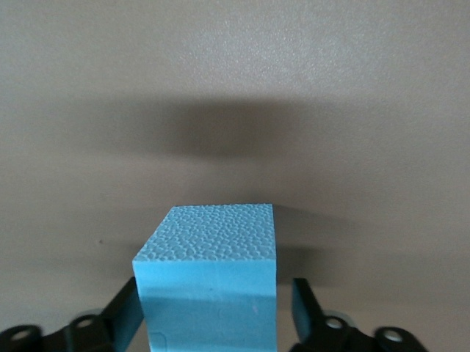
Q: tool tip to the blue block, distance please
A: 0.052 m
